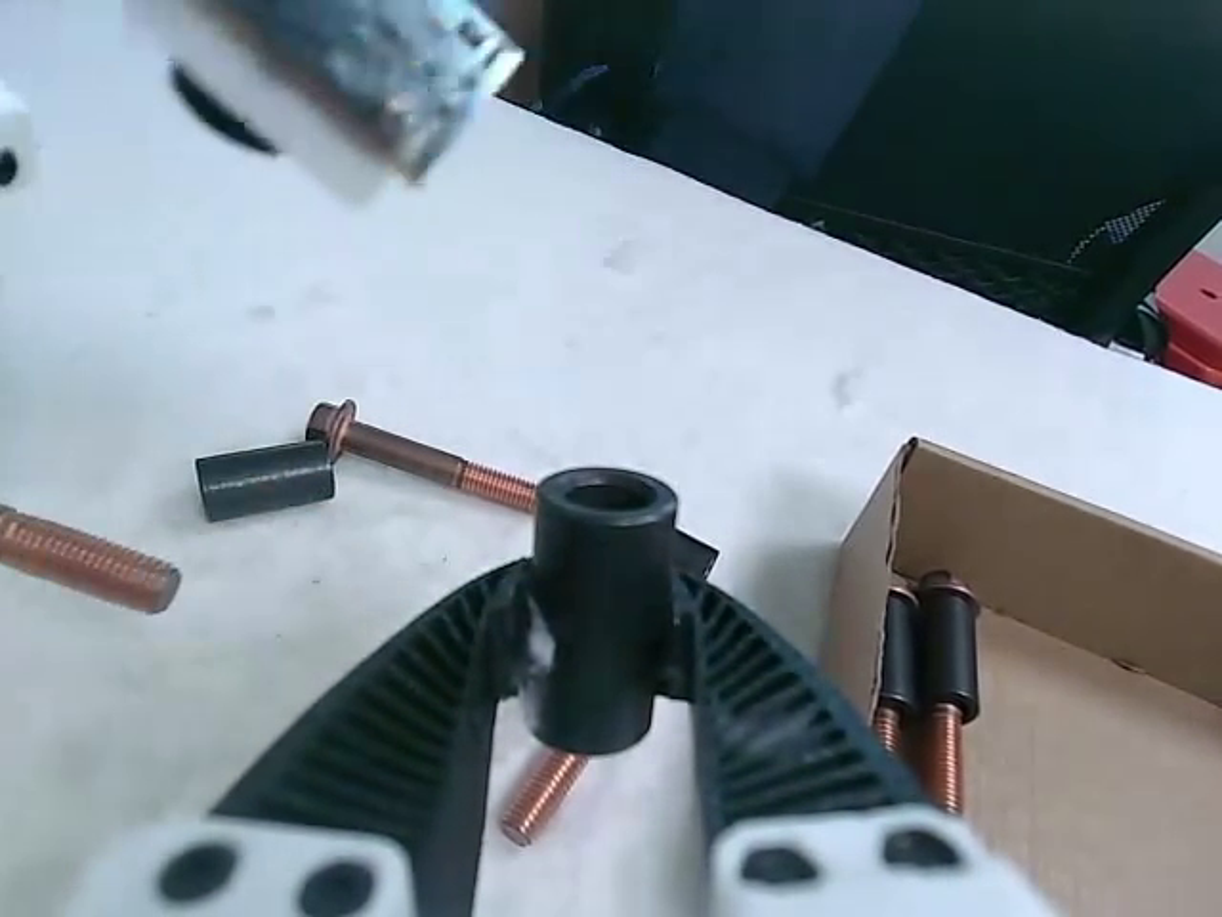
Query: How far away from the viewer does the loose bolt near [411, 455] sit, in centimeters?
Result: Approx. 26.1 centimeters.
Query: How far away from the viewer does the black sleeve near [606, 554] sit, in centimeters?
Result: Approx. 11.6 centimeters.
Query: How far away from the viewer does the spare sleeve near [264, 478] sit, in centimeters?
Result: Approx. 23.6 centimeters.
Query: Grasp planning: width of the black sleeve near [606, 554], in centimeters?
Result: Approx. 2.0 centimeters.
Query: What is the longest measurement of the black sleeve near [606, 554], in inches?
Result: Approx. 1.7 inches.
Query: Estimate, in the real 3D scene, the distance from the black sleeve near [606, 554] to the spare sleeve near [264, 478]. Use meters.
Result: Approx. 0.155 meters.
